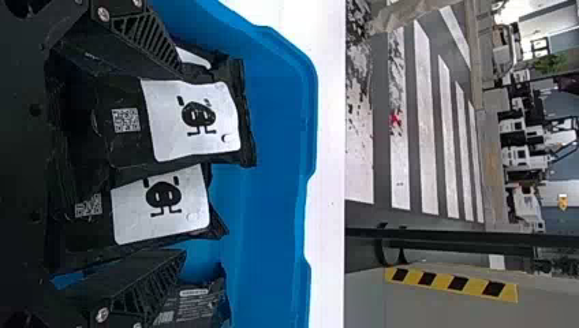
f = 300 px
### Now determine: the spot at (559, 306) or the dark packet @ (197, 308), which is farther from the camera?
The spot at (559, 306).

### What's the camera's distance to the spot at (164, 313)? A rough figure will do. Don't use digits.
Twenty centimetres.

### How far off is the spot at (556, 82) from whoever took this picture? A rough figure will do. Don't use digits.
Five hundred nine centimetres.

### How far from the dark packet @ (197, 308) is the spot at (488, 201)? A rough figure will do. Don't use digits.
Six hundred forty-six centimetres.

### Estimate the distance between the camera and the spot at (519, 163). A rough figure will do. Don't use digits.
Five hundred forty-three centimetres.

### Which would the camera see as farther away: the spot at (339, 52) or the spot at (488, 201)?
The spot at (488, 201).

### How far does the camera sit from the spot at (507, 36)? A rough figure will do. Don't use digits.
Five hundred fifty-four centimetres.

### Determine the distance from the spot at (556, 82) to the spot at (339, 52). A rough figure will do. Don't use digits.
Six hundred fifty-two centimetres.

